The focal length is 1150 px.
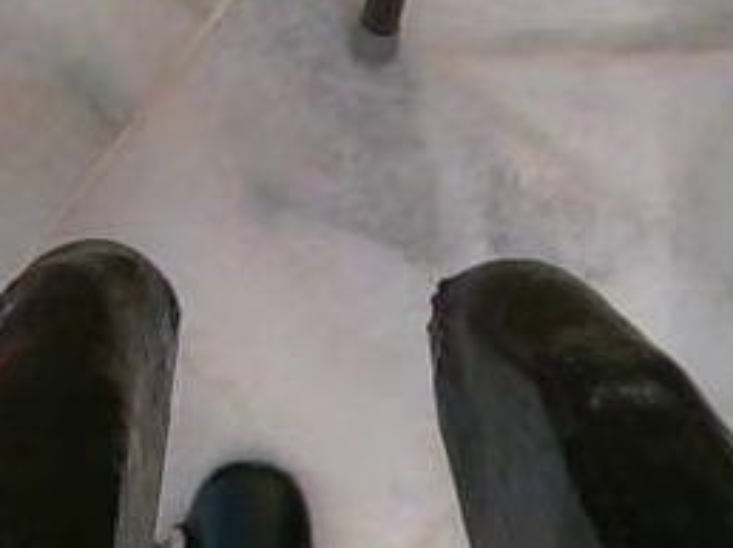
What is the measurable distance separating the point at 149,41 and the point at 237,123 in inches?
2.86

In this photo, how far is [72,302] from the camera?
8.5 centimetres

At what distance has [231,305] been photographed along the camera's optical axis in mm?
662

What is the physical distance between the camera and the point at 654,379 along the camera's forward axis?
0.07m

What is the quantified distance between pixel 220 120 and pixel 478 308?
58.9cm

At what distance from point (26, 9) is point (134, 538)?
0.64m

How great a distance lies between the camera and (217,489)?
63.2 cm

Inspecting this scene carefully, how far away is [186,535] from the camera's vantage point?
62.5cm

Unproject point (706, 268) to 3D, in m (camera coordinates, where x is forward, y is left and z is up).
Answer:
(0.678, -0.195, 0.004)

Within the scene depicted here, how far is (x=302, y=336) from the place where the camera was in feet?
2.18

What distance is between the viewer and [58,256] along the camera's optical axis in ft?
0.30

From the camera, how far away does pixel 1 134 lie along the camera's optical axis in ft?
2.16

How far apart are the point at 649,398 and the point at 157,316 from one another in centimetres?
4.2

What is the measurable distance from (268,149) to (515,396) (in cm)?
59.6

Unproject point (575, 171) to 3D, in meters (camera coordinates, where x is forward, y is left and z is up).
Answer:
(0.673, -0.119, 0.061)

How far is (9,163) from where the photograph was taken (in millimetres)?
657

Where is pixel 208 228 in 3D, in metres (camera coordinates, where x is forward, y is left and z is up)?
(0.663, 0.095, 0.028)
